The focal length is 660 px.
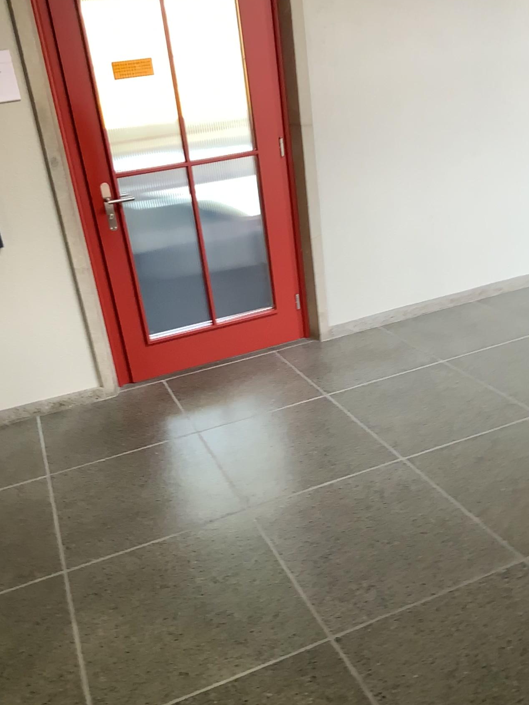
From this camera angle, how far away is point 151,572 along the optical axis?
2227mm

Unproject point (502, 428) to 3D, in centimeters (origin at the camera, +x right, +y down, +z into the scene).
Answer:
(101, 32, 282)

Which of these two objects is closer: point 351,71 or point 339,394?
point 339,394

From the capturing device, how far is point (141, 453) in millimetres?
2971

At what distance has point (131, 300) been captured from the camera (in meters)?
3.54

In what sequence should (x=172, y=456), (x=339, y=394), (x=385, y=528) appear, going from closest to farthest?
(x=385, y=528)
(x=172, y=456)
(x=339, y=394)

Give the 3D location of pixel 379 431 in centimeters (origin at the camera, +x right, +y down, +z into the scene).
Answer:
(51, 35, 292)

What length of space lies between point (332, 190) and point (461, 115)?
0.91 m

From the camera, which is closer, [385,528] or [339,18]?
[385,528]

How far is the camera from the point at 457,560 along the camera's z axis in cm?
213

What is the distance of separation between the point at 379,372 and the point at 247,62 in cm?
172

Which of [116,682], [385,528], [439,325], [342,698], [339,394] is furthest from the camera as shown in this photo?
[439,325]

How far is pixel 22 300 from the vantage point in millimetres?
3267

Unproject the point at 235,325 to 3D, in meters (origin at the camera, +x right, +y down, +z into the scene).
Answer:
(-0.17, -0.16, 3.83)

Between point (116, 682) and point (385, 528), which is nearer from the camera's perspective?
point (116, 682)

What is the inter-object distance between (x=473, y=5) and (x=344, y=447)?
259 cm

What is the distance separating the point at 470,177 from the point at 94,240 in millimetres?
2256

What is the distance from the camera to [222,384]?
11.6ft

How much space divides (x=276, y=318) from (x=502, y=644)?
2401mm

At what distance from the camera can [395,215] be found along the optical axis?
3.92 meters

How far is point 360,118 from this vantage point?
3.64m

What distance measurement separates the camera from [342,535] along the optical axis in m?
2.30

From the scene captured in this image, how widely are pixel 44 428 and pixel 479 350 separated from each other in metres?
2.30
